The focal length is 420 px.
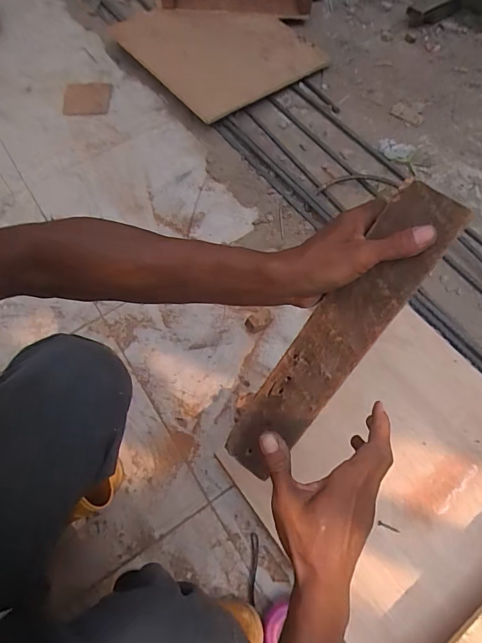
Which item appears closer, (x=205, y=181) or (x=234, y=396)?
(x=234, y=396)

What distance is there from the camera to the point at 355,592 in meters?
0.549

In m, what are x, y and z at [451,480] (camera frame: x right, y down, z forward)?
(0.302, 0.229, 0.606)

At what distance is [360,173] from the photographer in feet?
3.168

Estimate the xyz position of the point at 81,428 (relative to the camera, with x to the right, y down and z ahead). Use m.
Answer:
(-0.147, 0.098, 0.389)

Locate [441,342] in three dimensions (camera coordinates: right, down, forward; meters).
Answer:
(0.331, 0.034, 0.697)

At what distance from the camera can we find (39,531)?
0.422m

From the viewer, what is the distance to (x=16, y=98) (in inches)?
45.80

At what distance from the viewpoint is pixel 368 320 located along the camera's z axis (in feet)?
1.229

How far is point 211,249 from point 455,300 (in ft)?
2.043

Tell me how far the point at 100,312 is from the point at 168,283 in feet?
1.664

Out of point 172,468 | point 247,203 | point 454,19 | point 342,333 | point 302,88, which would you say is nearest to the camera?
point 342,333

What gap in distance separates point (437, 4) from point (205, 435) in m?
1.350

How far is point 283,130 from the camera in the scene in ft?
3.447

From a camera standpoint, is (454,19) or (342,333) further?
(454,19)

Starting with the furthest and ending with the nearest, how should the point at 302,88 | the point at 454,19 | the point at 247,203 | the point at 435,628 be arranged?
the point at 454,19
the point at 302,88
the point at 247,203
the point at 435,628

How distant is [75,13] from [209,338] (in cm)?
120.7

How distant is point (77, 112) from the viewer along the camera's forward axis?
44.50 inches

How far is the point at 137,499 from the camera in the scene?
67.9 cm

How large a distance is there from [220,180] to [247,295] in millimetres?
690

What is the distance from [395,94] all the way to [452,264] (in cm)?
53.4

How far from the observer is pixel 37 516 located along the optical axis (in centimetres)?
41.8

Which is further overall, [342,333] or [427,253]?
[342,333]
